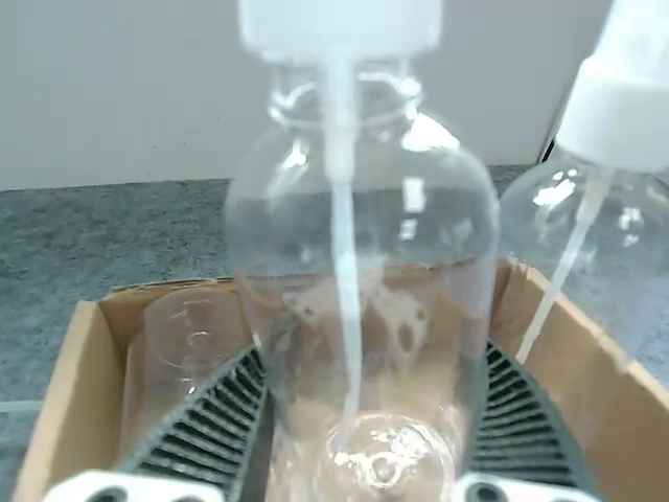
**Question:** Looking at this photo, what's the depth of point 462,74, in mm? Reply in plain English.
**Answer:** Point 462,74 has a depth from the camera of 499mm.

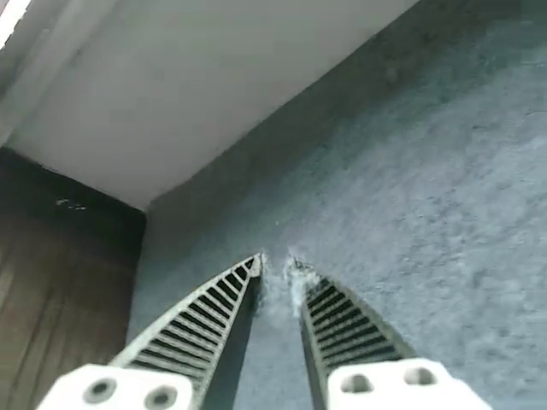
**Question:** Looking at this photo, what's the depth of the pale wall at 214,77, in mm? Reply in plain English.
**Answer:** The pale wall at 214,77 has a depth from the camera of 489mm.

